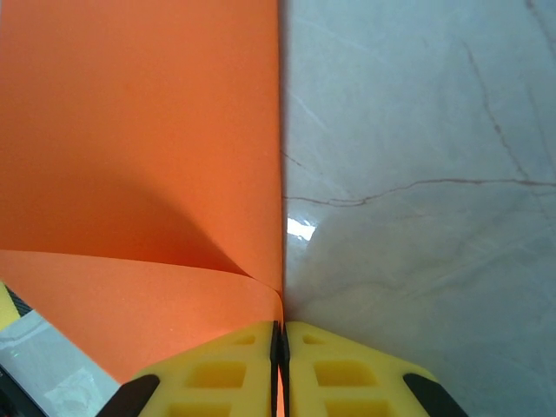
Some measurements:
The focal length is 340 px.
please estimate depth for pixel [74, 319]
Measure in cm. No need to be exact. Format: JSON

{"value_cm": 15}

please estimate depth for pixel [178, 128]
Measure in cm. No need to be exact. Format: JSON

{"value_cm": 9}

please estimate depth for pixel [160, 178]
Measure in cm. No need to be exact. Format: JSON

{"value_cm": 10}

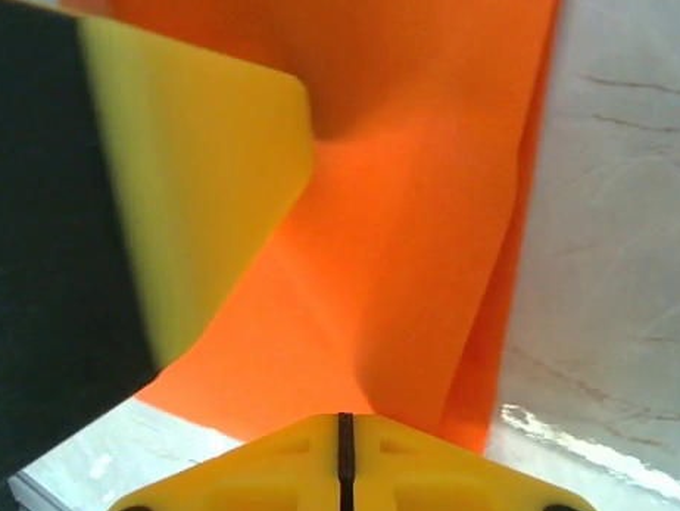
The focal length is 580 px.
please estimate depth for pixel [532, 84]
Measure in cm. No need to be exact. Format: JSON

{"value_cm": 7}

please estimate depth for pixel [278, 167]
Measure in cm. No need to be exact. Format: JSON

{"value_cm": 8}

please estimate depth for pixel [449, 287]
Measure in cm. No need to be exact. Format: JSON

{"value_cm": 9}

